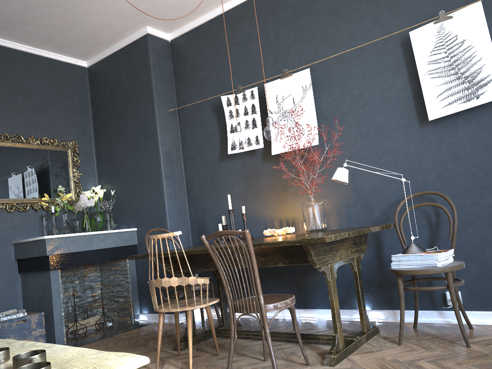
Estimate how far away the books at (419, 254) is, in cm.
271.1
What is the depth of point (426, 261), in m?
2.709
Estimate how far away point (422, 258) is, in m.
2.706
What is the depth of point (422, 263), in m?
2.703
